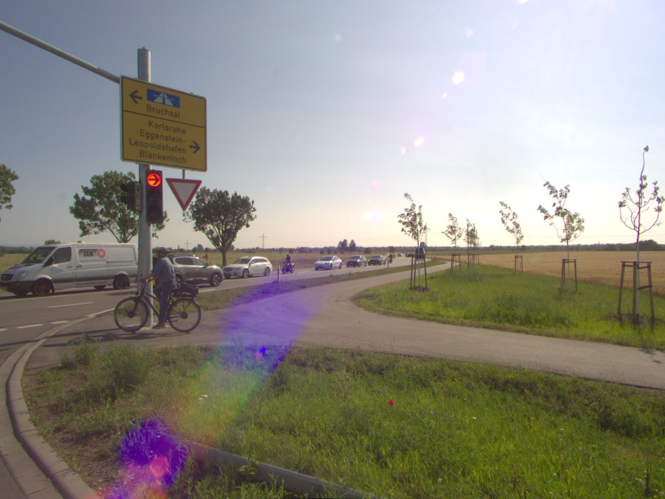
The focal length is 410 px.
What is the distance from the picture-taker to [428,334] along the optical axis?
31.2ft

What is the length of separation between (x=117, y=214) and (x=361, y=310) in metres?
29.7

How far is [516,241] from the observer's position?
37.3 meters

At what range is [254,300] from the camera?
1600 cm

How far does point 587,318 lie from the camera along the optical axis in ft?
40.9

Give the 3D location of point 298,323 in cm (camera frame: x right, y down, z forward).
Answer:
(-90, 185, 1053)

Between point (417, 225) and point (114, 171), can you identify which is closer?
point (417, 225)

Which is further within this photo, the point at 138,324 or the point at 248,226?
the point at 248,226

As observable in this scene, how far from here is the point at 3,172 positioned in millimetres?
27063

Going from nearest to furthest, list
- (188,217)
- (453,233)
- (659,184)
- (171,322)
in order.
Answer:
(171,322) < (659,184) < (453,233) < (188,217)

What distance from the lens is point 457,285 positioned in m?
25.3

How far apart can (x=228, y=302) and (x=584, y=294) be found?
17.2 metres

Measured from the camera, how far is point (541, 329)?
10.2 metres

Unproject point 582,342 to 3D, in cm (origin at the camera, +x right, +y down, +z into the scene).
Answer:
(555, 198, 931)

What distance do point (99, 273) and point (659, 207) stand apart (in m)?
21.9

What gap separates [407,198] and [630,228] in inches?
410

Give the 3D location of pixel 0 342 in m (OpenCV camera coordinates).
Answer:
(-5.97, 1.61, 7.03)

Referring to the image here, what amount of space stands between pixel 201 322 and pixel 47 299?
10.1 metres

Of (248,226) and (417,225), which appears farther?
(248,226)

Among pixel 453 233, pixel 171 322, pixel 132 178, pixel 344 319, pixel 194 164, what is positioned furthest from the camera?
pixel 132 178

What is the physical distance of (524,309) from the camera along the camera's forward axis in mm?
12414

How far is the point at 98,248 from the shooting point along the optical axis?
19.1 meters

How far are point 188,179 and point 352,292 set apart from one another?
1197 cm
